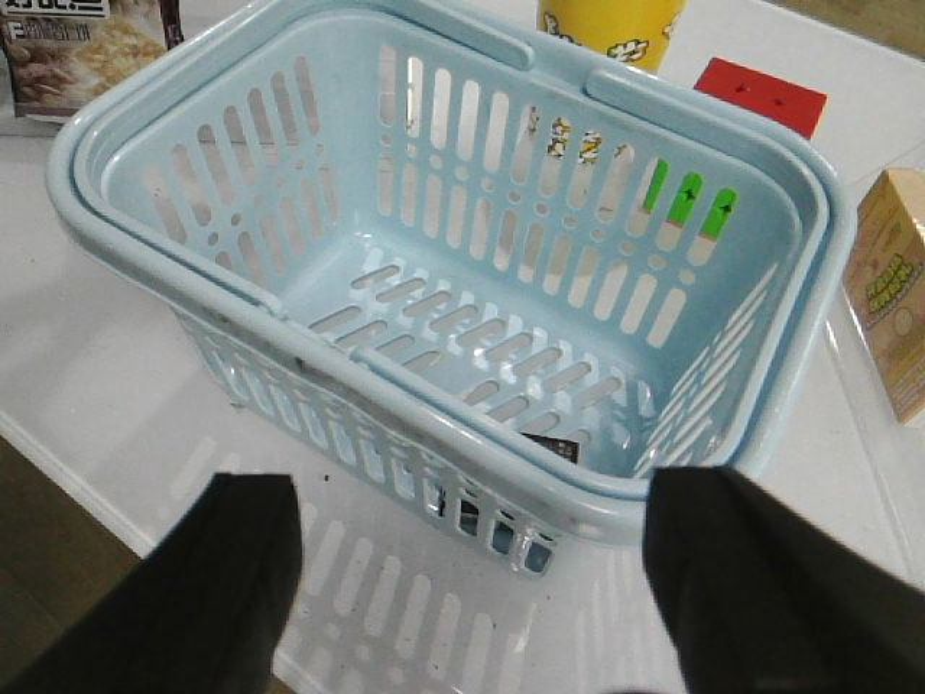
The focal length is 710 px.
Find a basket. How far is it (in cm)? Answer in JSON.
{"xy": [473, 252], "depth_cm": 48.8}
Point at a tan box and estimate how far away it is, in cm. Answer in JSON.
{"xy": [885, 282], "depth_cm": 47.6}
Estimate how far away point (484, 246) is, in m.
0.478
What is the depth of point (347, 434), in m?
0.362
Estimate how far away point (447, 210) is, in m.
0.471
